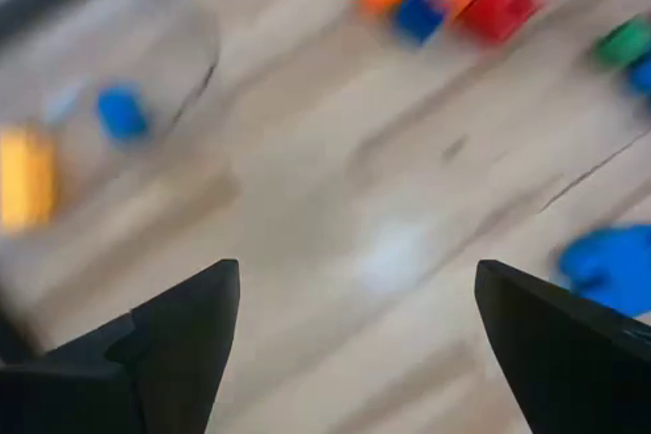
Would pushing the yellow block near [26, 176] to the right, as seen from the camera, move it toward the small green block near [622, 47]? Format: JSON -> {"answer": "yes"}
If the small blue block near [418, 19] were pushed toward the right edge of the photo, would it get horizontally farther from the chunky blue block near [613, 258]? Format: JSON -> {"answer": "no"}
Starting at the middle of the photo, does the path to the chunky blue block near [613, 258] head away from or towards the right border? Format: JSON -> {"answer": "towards"}
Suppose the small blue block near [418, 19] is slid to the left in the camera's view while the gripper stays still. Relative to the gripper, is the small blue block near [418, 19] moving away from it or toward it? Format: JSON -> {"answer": "toward it"}
